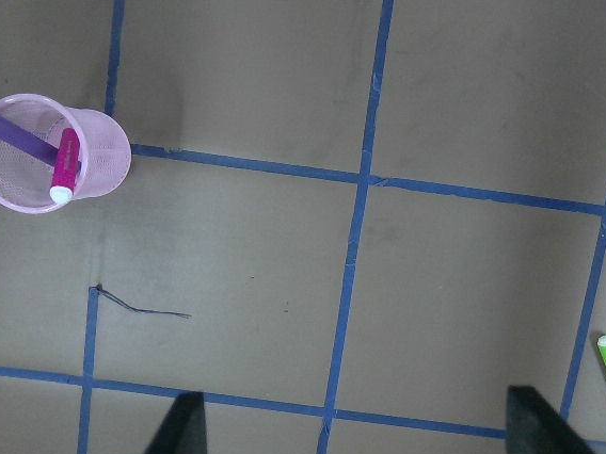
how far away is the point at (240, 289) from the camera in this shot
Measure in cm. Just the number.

48.8

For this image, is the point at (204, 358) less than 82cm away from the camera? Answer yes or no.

yes

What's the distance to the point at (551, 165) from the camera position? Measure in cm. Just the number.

46.2

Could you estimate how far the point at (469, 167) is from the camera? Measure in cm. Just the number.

46.5

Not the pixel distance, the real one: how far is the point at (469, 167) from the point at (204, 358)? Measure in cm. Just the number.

32.0

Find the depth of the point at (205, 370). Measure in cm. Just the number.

50.1

